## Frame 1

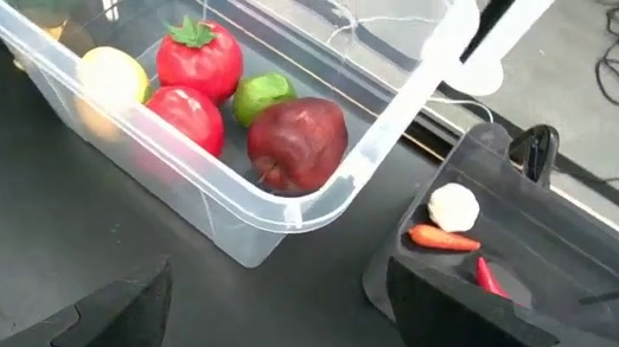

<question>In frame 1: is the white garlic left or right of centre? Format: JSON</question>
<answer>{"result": "right"}</answer>
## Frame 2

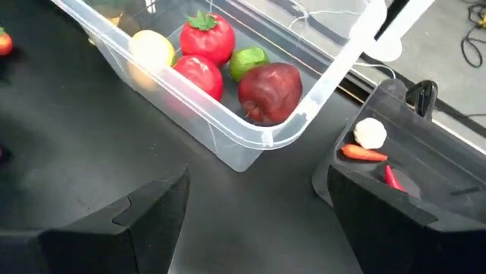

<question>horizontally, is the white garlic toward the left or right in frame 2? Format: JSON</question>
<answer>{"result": "right"}</answer>
